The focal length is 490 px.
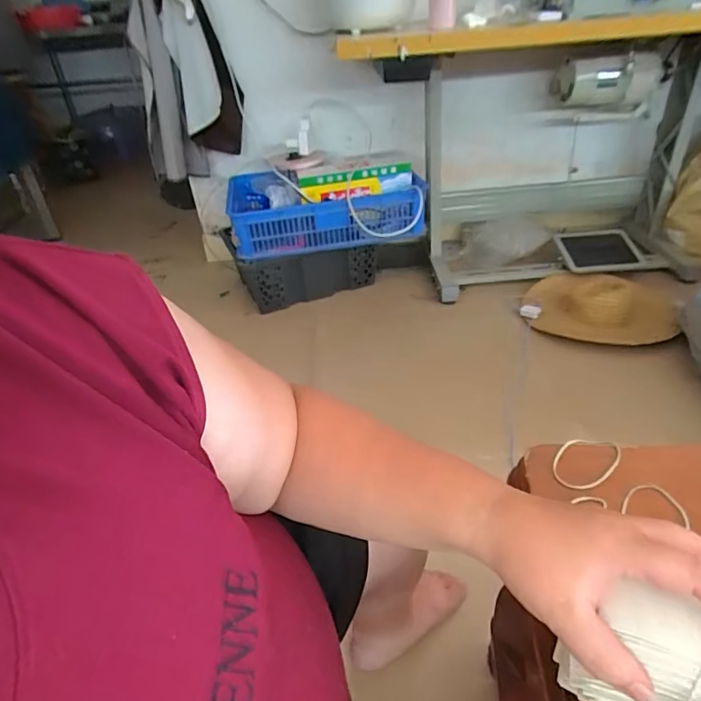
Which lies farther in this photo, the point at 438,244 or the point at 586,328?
the point at 438,244

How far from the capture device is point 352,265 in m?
1.591

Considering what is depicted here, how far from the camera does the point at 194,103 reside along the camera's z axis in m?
1.400

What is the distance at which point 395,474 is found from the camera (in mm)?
343

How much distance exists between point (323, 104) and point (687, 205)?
119.5 cm

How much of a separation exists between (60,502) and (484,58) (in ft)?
5.463

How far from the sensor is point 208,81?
52.58 inches

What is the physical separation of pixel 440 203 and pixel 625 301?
2.194 ft

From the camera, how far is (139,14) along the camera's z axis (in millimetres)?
1282

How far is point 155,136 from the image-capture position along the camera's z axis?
1494mm

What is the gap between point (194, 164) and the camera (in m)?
1.635

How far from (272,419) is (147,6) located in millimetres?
1405

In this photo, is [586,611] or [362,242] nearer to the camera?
[586,611]

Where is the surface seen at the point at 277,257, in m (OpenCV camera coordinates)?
(-0.212, -0.269, 1.433)

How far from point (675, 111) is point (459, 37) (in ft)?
3.116

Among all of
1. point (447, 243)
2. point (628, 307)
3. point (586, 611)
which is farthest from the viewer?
point (447, 243)

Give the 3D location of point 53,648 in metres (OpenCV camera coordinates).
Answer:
(-0.107, 0.107, 0.178)

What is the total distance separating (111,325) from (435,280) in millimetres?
1451

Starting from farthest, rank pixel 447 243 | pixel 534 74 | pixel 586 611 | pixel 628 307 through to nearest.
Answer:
1. pixel 447 243
2. pixel 534 74
3. pixel 628 307
4. pixel 586 611

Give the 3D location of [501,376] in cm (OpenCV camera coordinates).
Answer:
(45.6, 7.8, 149.7)

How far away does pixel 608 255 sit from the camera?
159.0 centimetres

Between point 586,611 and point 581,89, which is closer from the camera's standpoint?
point 586,611

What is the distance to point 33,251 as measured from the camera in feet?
0.694
